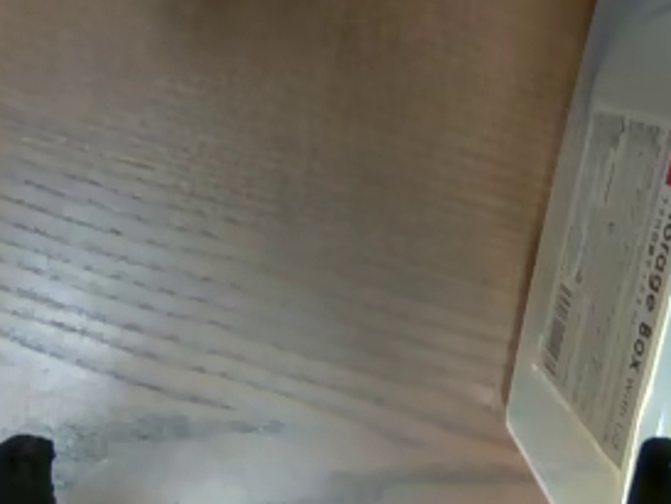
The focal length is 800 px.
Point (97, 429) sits 25.2 centimeters from the camera.
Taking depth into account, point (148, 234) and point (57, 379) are 5.3 centimeters apart.
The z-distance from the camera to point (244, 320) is 25.0 centimeters.
